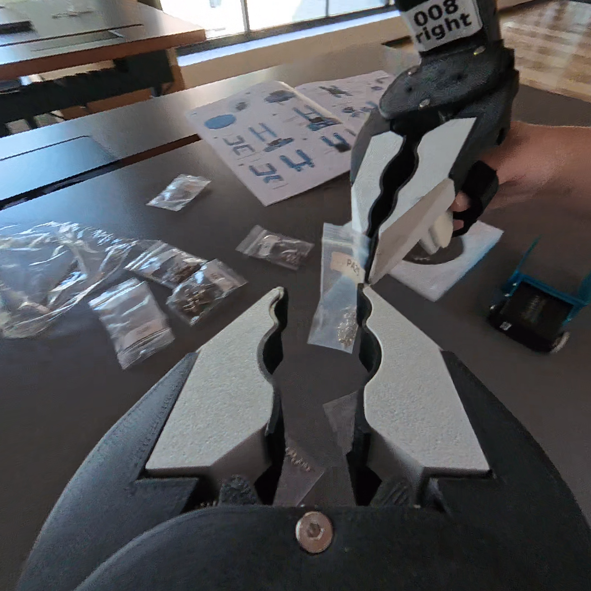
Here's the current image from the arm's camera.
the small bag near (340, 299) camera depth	5.7 in
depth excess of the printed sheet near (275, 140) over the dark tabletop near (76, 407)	9.1 in
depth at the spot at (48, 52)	38.7 in
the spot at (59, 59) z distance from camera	38.5 in
